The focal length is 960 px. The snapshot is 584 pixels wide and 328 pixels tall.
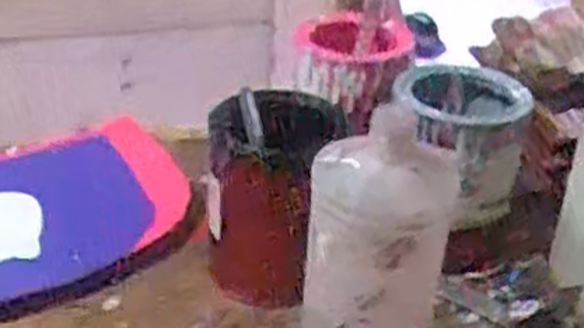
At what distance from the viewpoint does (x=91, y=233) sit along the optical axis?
2.929ft

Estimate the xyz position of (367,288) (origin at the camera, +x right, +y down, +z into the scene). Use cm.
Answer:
(4.3, 7.1, 54.5)

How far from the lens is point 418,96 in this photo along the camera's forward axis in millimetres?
813

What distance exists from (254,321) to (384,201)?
0.25 metres

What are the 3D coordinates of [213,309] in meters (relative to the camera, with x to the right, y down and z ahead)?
(-0.061, 0.113, 0.741)

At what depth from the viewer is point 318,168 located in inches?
22.25

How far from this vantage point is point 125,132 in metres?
0.93

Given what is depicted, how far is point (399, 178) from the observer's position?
52.6cm

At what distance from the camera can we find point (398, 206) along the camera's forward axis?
0.51 m

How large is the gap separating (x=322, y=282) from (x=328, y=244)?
0.03 metres

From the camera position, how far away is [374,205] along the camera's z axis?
0.52 meters

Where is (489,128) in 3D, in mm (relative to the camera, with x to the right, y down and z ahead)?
(158, -28, 775)

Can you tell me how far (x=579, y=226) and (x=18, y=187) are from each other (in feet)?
1.60

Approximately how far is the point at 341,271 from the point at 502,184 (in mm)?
267

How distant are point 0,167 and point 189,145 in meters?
0.20

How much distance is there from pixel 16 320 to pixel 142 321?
0.310 ft

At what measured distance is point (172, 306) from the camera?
72.7 centimetres

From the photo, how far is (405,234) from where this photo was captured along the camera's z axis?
0.52m
